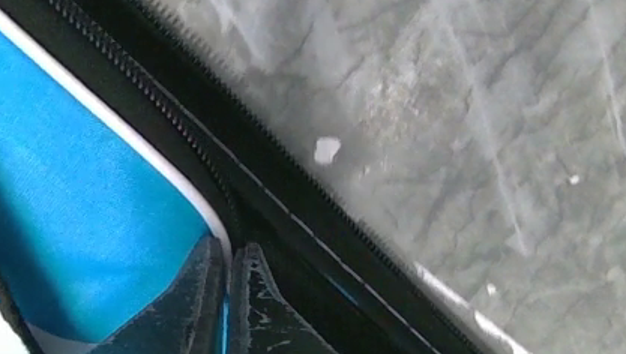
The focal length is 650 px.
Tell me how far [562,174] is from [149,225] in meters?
0.100

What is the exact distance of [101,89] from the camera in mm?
137

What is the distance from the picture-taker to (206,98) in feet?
0.484

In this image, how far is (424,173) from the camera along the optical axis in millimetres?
159

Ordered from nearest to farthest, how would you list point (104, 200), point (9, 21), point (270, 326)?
point (270, 326), point (9, 21), point (104, 200)

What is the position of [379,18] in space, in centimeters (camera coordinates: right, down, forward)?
(1.4, -3.4, 14.1)

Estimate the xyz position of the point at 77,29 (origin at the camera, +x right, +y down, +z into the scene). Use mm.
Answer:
(-51, -32, 137)

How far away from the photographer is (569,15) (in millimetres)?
143

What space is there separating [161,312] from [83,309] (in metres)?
0.078

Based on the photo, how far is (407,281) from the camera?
0.573 ft

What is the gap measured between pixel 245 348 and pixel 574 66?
10.4 centimetres

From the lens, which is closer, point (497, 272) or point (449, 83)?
point (449, 83)

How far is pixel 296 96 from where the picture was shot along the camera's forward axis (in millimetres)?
149

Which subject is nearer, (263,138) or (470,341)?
(263,138)

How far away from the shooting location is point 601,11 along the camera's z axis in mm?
143

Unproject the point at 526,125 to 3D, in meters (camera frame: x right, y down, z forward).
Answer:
(0.049, -0.012, 0.154)

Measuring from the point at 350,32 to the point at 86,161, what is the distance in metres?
0.066

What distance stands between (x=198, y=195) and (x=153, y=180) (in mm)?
12

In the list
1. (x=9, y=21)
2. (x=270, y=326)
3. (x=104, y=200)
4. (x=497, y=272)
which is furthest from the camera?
(x=497, y=272)

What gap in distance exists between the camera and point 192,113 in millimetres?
150

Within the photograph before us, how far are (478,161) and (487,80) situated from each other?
0.020m

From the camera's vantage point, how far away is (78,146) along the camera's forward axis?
14.2 centimetres

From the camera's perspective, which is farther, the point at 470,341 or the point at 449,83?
the point at 470,341
